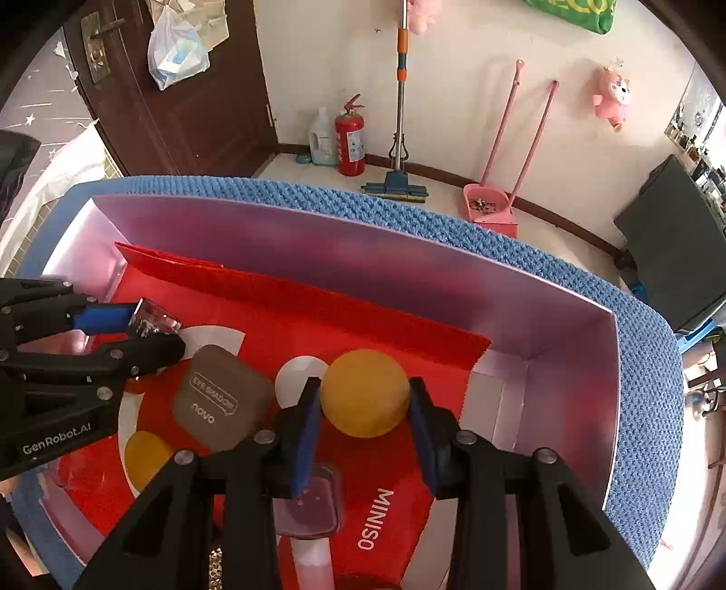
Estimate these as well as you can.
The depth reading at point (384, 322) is 120 mm.
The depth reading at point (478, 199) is 1092 mm.
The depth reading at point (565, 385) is 93 mm.
